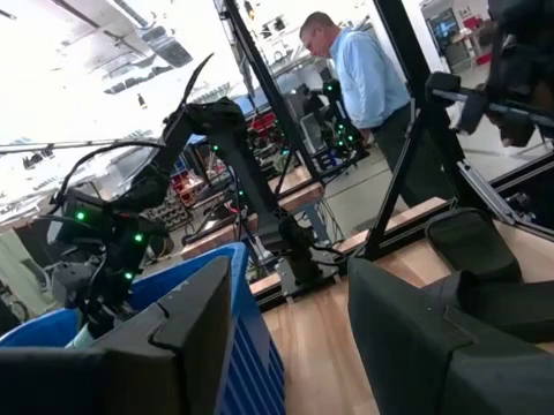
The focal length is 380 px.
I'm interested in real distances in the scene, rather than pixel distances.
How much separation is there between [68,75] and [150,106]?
1.00m

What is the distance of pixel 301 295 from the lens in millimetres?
805

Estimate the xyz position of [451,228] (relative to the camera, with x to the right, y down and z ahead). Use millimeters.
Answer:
(324, 40, 706)

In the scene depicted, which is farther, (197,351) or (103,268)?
(103,268)

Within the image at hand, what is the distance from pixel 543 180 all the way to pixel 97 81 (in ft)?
16.41

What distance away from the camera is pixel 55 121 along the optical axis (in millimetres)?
4672

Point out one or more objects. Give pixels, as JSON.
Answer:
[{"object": "light blue shirt", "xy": [365, 75]}]

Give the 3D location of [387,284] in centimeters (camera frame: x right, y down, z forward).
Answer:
(2.5, 1.8, 8.7)

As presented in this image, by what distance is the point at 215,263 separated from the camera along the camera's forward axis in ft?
0.33

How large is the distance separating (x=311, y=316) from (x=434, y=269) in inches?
9.32

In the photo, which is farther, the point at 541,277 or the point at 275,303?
the point at 275,303

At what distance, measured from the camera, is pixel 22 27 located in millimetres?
3486

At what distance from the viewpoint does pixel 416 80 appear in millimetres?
715

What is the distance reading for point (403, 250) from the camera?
77.3 centimetres

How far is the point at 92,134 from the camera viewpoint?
4.80 metres

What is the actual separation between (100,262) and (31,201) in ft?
16.40

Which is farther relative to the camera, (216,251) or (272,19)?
(272,19)

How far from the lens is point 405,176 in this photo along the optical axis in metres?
0.75
